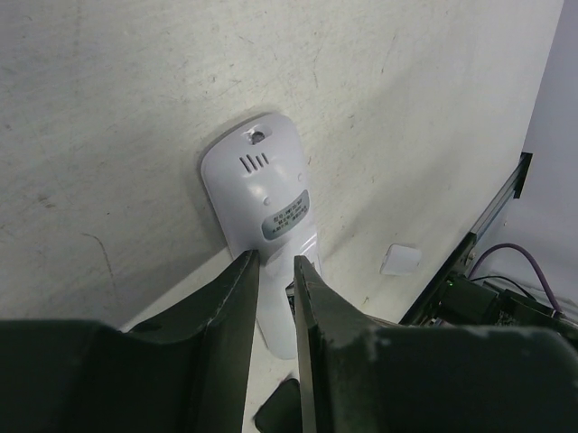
Please estimate how far the surface at (56, 50) lies from the surface at (366, 377). [inches] A rough figure will do.
4
Which is further into the scene, the surface at (366, 377) or the surface at (175, 217)?
surface at (175, 217)
Has the surface at (54, 246) got more than 9 inches of space between it and the camera? (yes/no)
no
